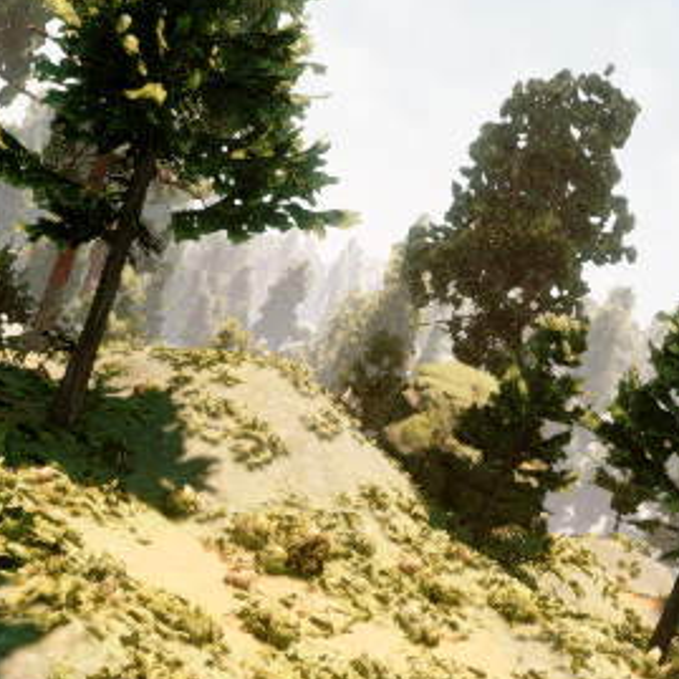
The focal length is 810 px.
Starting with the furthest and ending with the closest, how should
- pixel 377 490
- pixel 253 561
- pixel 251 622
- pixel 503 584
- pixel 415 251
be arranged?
pixel 415 251 → pixel 377 490 → pixel 503 584 → pixel 253 561 → pixel 251 622

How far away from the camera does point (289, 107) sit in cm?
1501

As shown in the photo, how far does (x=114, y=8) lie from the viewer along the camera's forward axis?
11.6m

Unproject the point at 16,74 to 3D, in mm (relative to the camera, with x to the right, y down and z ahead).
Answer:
(-30268, -24626, 81271)

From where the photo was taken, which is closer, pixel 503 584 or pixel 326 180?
pixel 326 180

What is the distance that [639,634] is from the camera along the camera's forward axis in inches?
750

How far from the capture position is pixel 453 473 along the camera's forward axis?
22.8 meters

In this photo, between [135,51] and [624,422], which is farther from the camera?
[624,422]

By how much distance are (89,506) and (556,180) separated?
3285 centimetres

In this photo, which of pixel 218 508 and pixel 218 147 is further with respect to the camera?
pixel 218 147

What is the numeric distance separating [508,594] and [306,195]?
8084 mm

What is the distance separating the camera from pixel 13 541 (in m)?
9.20

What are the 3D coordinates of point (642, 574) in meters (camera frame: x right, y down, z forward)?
(10.37, 8.05, 26.33)

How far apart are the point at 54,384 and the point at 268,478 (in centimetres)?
466

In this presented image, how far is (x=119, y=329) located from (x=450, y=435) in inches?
2269

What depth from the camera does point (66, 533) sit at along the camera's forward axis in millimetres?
10756

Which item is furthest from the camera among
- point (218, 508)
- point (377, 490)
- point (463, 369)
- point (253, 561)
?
point (463, 369)

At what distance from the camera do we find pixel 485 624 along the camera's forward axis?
1349 cm

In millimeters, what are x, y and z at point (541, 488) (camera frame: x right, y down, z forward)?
(4915, 3645, 18987)

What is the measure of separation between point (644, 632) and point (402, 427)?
8457 millimetres

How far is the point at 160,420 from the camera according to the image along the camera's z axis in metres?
15.3

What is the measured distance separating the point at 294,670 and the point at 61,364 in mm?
9768

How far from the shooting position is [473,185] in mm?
41402
